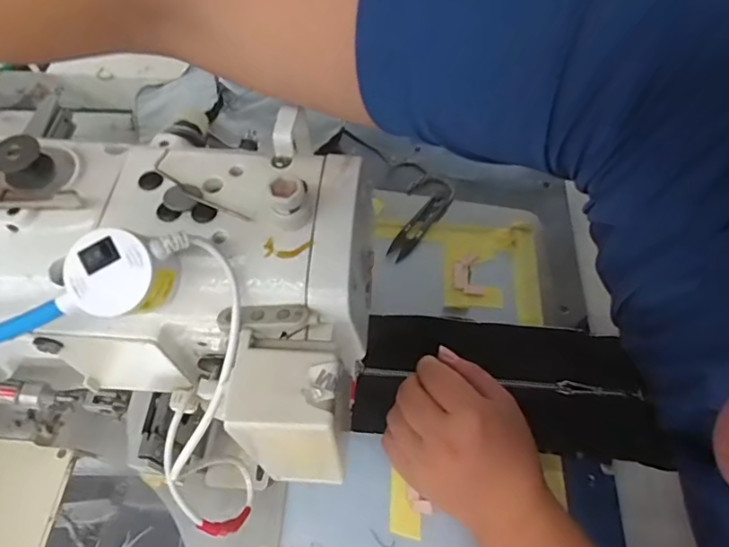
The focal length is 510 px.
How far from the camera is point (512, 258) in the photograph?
0.539 meters

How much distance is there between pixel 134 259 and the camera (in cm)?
20.7

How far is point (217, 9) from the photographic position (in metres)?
0.220

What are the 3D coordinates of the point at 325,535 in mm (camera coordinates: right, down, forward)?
(-31, 209, 410)

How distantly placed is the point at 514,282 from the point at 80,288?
412mm

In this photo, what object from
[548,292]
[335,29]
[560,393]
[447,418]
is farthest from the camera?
[548,292]

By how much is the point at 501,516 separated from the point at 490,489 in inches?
0.72

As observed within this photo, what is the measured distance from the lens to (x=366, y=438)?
44.9 centimetres

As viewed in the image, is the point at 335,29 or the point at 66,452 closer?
the point at 335,29

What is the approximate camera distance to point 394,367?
0.471 metres

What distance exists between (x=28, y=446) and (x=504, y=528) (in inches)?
15.62

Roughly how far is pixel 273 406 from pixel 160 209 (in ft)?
0.364

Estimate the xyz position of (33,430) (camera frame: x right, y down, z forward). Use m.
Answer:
(-0.288, 0.137, 0.447)

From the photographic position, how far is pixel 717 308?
231mm

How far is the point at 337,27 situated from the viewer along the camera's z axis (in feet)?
0.695

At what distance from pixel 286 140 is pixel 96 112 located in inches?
20.68

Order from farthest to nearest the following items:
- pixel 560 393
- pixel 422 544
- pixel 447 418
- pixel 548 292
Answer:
1. pixel 548 292
2. pixel 560 393
3. pixel 422 544
4. pixel 447 418

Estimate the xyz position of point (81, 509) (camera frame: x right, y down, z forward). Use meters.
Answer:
(-0.231, 0.193, 0.419)

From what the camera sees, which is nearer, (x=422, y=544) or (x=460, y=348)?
(x=422, y=544)

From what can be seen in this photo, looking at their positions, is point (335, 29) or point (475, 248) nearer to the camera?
point (335, 29)

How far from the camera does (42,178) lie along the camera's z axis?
259 mm

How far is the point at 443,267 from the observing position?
0.532 metres

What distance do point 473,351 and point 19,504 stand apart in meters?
0.409
